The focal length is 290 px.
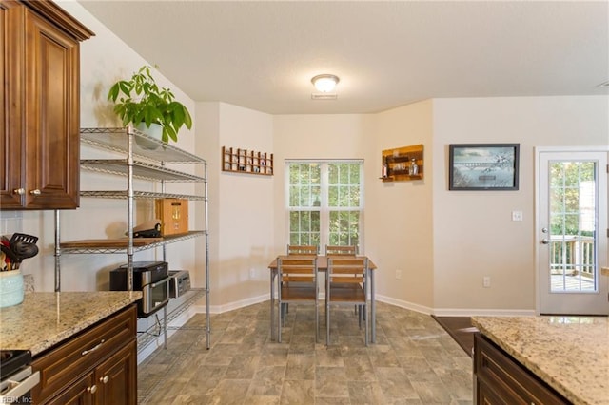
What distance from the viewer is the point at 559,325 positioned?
1.13 meters

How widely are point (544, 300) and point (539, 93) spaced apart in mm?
2420

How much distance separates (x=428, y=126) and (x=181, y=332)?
11.9 ft

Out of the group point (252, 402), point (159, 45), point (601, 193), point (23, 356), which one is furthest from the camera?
point (601, 193)

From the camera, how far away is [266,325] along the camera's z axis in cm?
315

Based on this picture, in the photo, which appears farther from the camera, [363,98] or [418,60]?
[363,98]

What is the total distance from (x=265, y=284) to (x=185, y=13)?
316 centimetres

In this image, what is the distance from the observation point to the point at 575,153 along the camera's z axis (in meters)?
3.39

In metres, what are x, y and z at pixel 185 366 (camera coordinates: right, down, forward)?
(-0.98, 1.34, 2.37)

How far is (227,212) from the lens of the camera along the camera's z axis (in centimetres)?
362

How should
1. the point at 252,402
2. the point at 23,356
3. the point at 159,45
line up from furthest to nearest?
the point at 159,45 > the point at 252,402 > the point at 23,356

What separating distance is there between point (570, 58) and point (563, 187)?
62.5 inches

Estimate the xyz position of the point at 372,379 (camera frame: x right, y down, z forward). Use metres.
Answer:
(0.51, 1.34, 2.18)

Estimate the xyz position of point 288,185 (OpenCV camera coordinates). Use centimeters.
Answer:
(-23, -24, 417)

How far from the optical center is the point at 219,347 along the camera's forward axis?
268 cm

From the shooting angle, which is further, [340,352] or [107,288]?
[340,352]

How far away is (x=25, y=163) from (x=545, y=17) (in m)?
3.11

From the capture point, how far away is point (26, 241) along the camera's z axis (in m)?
1.34

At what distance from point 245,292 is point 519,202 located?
353 centimetres

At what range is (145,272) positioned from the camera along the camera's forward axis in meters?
1.90

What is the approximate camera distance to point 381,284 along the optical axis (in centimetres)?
397

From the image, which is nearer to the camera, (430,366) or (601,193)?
(430,366)

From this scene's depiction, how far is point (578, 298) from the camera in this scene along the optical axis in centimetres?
340
